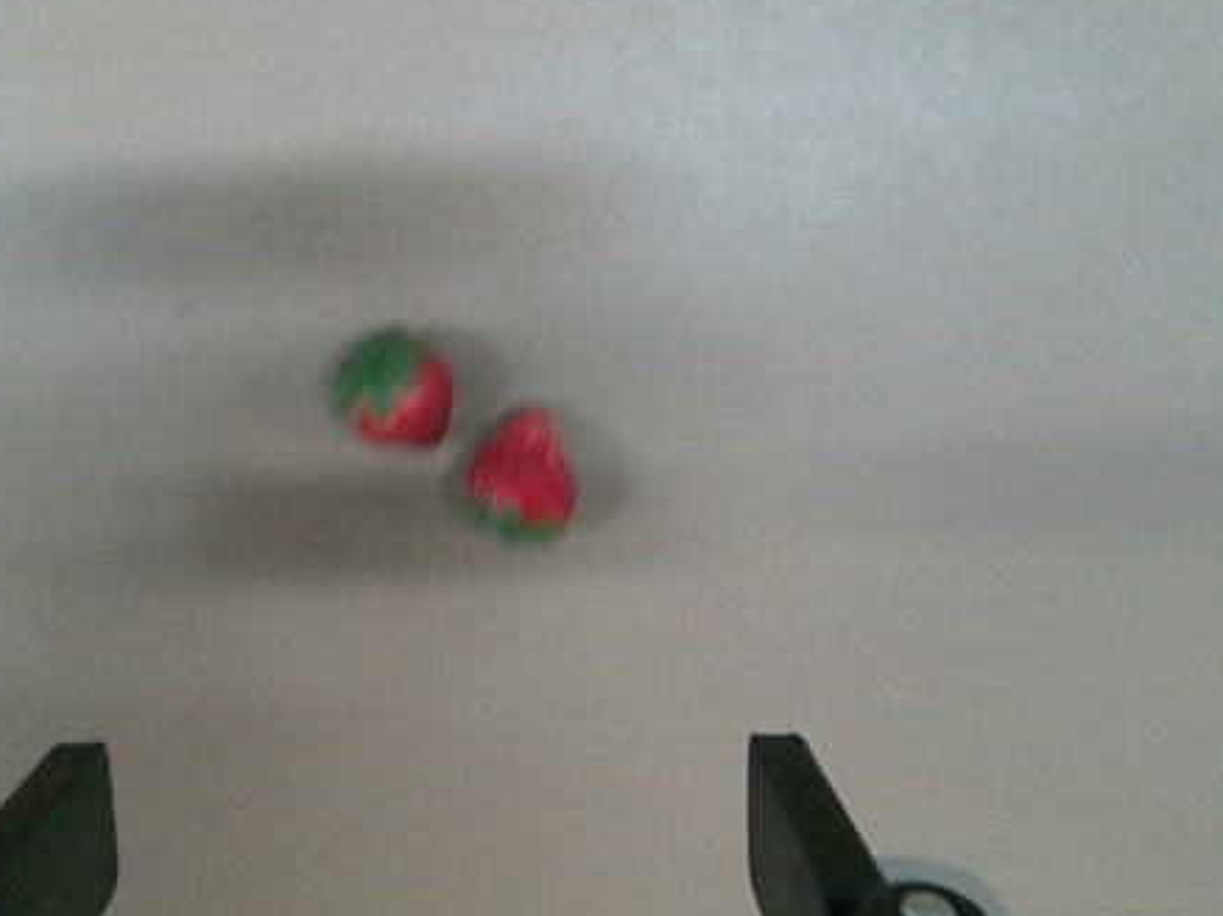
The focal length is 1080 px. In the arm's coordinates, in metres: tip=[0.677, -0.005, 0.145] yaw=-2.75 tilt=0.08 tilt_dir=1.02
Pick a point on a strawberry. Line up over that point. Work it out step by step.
Strawberry: at (395, 378)
Going straight down, the gripper lands at: (488, 513)
Error right in the image ≈ -0.024 m
Error up in the image ≈ 0.037 m
Image right, in the arm's axes = (cos(yaw), sin(yaw)) = (cos(-2.75), sin(-2.75)) = (-0.924, -0.382)
Image up, in the arm's axes = (-sin(yaw), cos(yaw)) = (0.382, -0.924)
Move = error right × image right + error up × image up = -0.024 × (-0.924, -0.382) + 0.037 × (0.382, -0.924) = (0.036, -0.025) m
New position = tip + move = (0.677, -0.005) + (0.036, -0.025) = (0.713, -0.030) m
Length of the move = √(0.036² + (-0.025)²) = 0.044 m
Lined up to begin with (within 0.02 m)? 0.044 ≥ 0.02, so no
